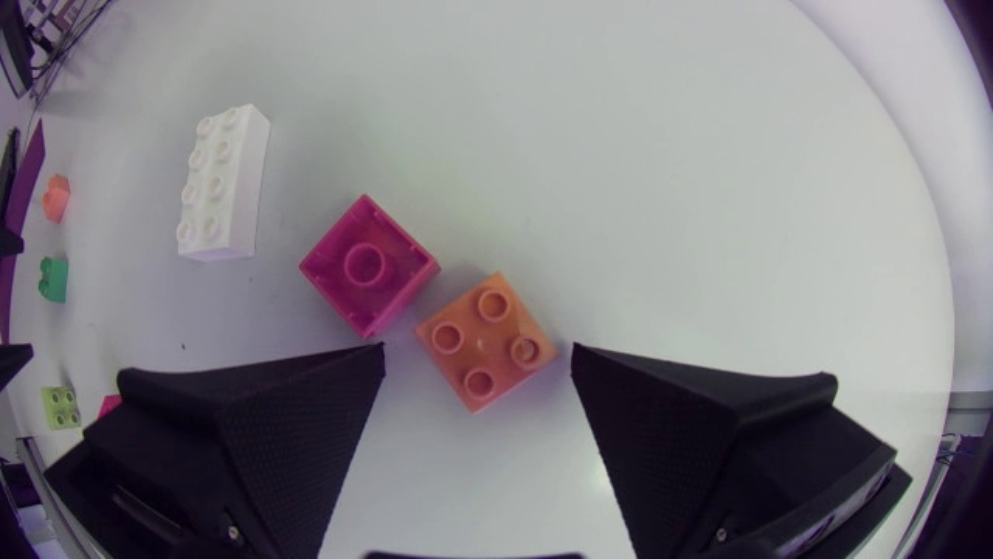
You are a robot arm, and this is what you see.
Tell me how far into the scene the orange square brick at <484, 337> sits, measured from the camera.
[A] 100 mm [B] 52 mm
A
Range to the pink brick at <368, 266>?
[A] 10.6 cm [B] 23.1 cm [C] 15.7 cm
A
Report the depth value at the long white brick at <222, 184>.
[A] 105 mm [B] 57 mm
A
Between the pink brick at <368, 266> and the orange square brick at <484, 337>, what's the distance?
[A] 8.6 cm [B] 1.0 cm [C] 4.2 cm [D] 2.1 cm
C
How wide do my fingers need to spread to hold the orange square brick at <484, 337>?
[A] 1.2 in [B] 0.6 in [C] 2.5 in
A
